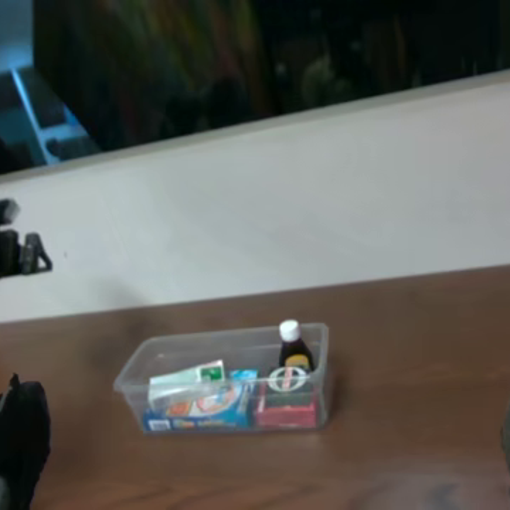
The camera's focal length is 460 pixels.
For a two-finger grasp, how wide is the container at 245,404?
16.1 cm

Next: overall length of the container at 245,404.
32.2 cm

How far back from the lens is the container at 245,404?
65.7 cm

